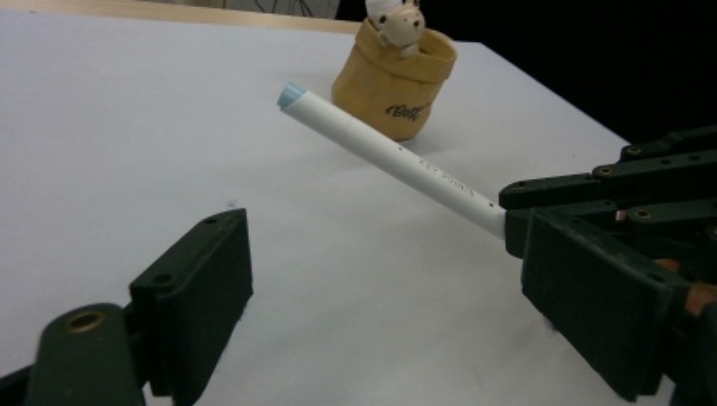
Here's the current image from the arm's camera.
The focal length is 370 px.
What's the 3D distance the white marker at pixel x=301, y=105 to the tan pouch-shaped holder at pixel x=386, y=83? (Unit: centimeters) Leave out the unit.
Answer: 14.2
Would you mind estimating how wide the white marker at pixel x=301, y=105 is? (Unit: centimeters) Leave out the unit.
Answer: 1.1
Which would the camera see as farther away: the white marker at pixel x=301, y=105 or the tan pouch-shaped holder at pixel x=386, y=83?
Answer: tan pouch-shaped holder
Need to know how long the white marker at pixel x=301, y=105 is before moving on. (Unit: centimeters) Leave out the unit.
Answer: 10.6
